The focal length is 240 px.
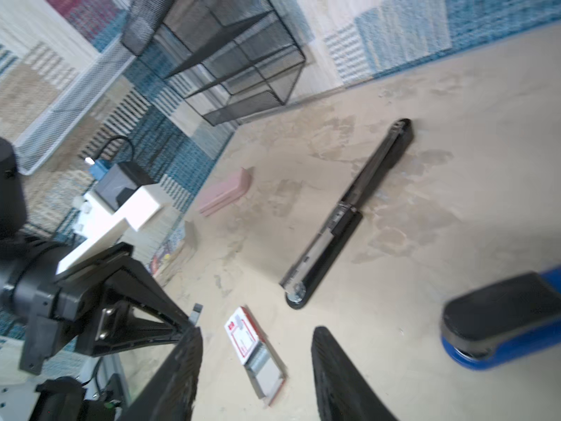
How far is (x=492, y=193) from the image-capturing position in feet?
0.87

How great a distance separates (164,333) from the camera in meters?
0.20

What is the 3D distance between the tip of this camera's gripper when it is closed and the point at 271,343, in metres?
0.25

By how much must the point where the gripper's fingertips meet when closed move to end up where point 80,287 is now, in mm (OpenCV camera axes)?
(-129, 1, 58)

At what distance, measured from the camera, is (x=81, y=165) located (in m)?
0.58

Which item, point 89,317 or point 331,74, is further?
point 331,74

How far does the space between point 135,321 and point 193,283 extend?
303mm

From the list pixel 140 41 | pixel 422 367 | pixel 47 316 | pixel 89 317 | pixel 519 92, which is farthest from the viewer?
pixel 140 41

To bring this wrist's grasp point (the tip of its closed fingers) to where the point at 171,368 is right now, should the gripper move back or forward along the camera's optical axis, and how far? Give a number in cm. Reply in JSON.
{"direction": "back", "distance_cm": 2.6}

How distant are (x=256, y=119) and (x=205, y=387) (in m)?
0.67

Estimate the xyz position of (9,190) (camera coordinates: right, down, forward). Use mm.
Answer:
(-198, -14, 153)

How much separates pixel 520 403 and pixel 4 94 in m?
0.92

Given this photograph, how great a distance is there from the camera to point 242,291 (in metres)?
0.40

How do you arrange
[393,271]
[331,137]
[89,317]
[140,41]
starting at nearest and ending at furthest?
1. [89,317]
2. [393,271]
3. [331,137]
4. [140,41]

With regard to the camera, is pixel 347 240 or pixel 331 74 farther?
pixel 331 74

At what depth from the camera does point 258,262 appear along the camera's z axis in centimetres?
41.2

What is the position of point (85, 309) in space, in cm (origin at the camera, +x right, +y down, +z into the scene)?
(-14.0, 6.6, 15.6)

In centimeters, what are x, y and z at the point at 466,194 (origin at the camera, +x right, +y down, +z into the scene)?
(20.0, -1.7, 27.8)

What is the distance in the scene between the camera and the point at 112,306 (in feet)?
0.57

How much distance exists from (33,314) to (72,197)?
0.59 meters

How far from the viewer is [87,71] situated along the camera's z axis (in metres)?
0.55

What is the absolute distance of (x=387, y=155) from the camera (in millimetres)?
335

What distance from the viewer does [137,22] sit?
0.46 metres

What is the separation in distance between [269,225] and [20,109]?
63.7cm

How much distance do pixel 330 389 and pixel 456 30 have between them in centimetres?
52.2

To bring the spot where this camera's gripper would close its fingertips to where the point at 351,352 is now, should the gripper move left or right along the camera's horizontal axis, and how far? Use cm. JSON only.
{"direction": "right", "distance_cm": 8.4}

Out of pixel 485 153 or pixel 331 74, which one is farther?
pixel 331 74
